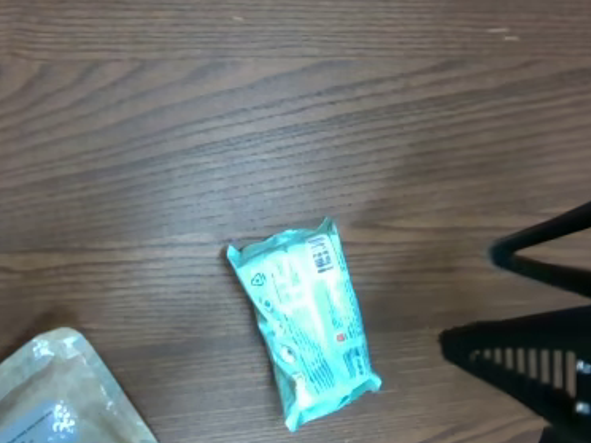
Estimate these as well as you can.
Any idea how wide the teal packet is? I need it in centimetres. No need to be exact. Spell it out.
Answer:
seven centimetres
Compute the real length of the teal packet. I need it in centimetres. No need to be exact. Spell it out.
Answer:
thirteen centimetres
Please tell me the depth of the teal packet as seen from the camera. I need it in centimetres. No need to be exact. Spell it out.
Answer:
thirty-five centimetres
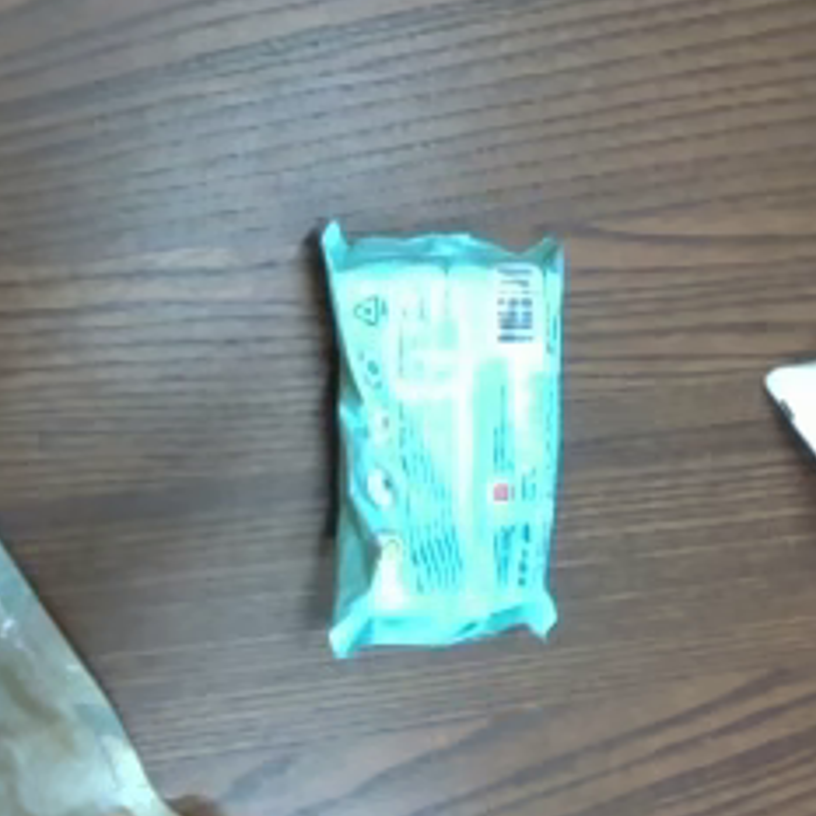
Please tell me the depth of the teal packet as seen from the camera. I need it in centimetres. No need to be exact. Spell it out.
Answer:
thirty-five centimetres
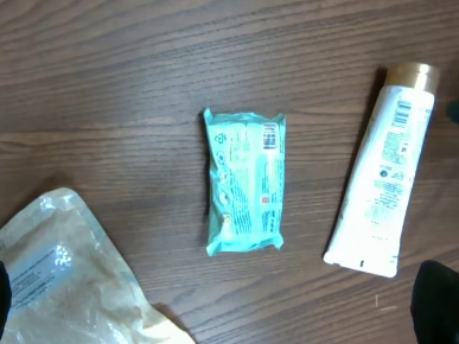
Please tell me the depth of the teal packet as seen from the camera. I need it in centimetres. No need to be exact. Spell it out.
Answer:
thirty-five centimetres
